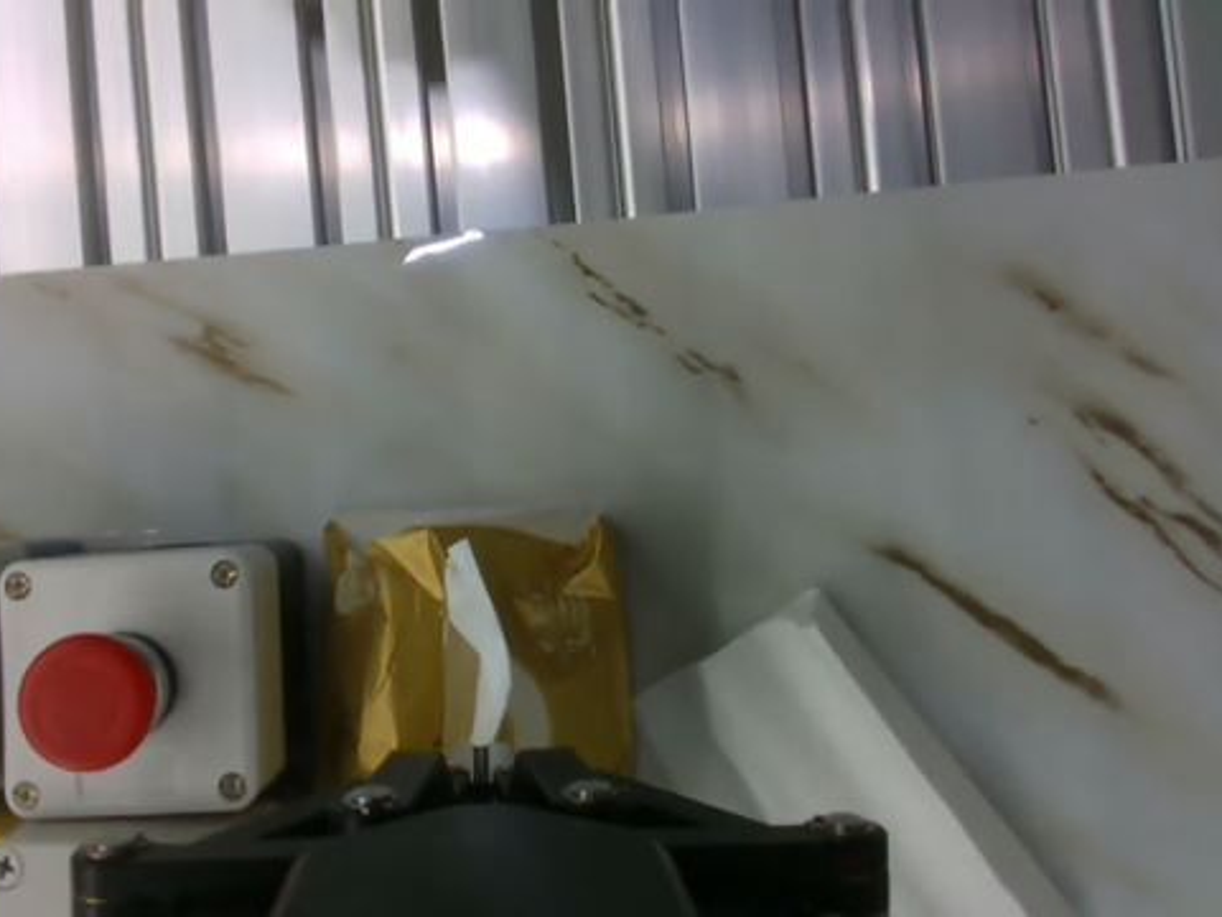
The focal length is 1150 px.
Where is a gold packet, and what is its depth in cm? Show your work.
Pixel: (411, 663)
Endpoints: (327, 651), (624, 643)
Span in pixels = sqrt((624 - 327)^2 + (651 - 643)^2) = 297 px
Real span: about 9.2 cm
Depth = focal length * real span / span in pixels = 1150 * 9.2 / 297 = 35.6 cm
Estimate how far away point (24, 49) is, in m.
0.397
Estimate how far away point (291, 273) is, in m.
0.387
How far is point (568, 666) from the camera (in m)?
0.328
